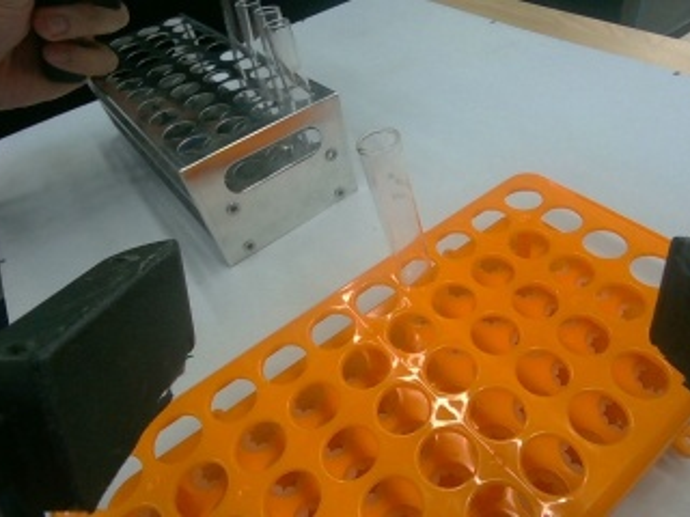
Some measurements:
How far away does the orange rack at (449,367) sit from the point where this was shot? Approx. 169 mm
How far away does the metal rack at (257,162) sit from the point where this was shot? Approx. 281 mm
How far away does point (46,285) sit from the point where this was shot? Approx. 322 mm
